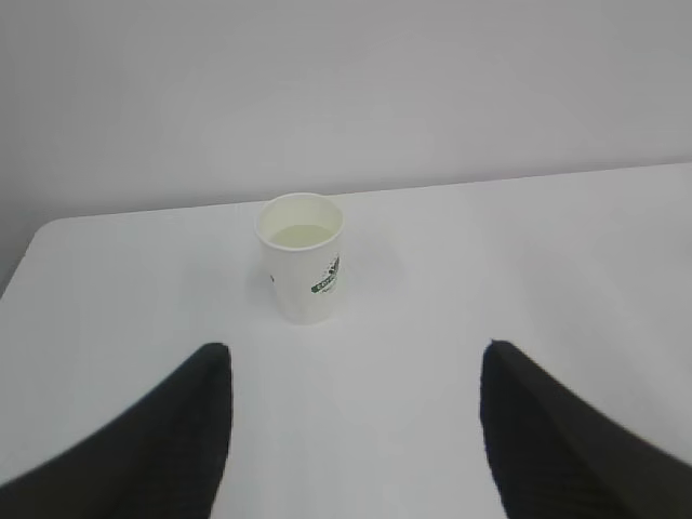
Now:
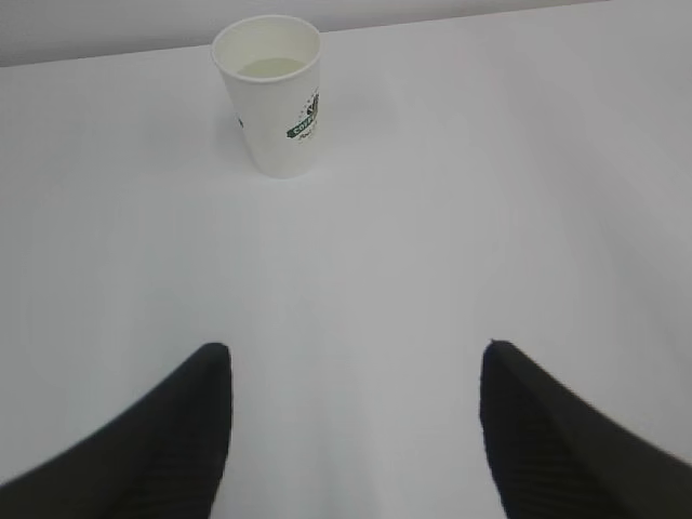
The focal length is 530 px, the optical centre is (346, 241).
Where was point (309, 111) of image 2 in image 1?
[331, 271]
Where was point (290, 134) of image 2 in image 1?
[314, 289]
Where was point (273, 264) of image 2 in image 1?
[292, 408]
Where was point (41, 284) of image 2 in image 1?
[85, 420]
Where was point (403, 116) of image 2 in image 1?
[413, 271]
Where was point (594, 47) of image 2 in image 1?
[581, 214]
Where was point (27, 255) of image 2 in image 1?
[75, 392]
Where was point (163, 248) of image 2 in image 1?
hidden
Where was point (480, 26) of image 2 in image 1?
[481, 192]
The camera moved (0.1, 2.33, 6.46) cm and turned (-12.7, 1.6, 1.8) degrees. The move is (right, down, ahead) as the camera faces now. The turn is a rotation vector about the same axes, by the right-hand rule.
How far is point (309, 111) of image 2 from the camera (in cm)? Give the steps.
Match in image 1: (331, 271)
Lens distortion: small
With the camera's turn undone = (331, 271) rotated by (12.7, -1.6, -1.8) degrees = (315, 153)
Disparity in y = 153 - 111 = 42 px
Pixels from centre = 153 - 241 = -88 px
Depth = (focal length · move down - pixels from centre · move ahead) / disparity = (530 · 2.33 - (-88) · 6.46) / 42 = (1234.9 - (-568.48)) / 42 = 1803.38 / 42 = 42.9 cm
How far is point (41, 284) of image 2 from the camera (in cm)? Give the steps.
Match in image 1: (85, 420)
Lens distortion: small
With the camera's turn undone = (85, 420) rotated by (12.7, -1.6, -1.8) degrees = (84, 306)
Disparity in x = 84 - 41 = 43 px
Pixels from centre = 84 - 346 = -262 px
Depth = (focal length · move right - pixels from centre · move ahead) / disparity = (530 · 0.1 - (-262) · 6.46) / 43 = (53 - (-1692.52)) / 43 = 1745.52 / 43 = 40.6 cm
